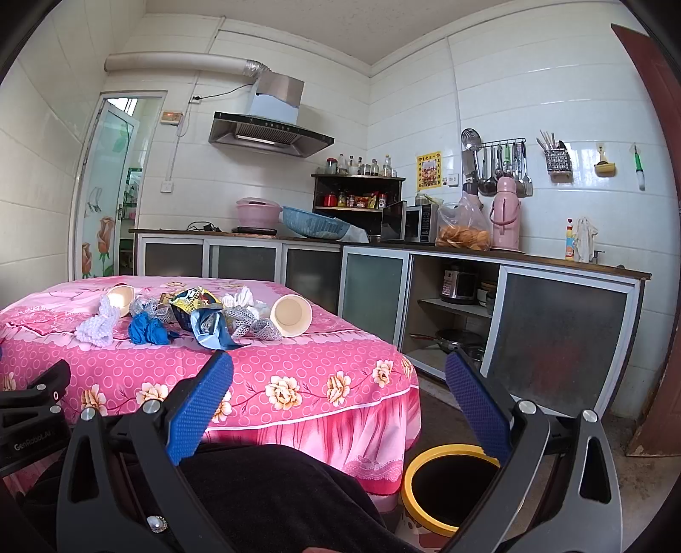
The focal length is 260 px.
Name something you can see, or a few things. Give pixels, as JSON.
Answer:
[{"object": "yellow-rimmed bin", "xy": [451, 489]}]

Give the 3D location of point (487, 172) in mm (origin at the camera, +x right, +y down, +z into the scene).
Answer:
(966, -687, 1435)

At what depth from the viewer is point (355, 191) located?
2.384 meters

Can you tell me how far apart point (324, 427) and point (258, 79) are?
2302 mm

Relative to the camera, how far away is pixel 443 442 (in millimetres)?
813

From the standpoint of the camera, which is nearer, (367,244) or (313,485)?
(313,485)

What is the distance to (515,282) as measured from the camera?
0.864m

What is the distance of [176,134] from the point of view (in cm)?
156.9

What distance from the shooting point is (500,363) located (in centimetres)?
90.1

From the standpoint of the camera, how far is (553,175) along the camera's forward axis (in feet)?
3.444

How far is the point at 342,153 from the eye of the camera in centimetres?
240.9

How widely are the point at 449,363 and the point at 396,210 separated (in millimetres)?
1602

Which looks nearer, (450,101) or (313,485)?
(313,485)

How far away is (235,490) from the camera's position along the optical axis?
0.153 m

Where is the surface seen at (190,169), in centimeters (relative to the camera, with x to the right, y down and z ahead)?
(-119.2, -84.8, 170.2)

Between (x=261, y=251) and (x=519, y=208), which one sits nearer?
(x=519, y=208)

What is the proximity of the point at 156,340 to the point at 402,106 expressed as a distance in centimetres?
261.0

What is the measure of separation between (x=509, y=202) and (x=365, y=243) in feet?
3.007
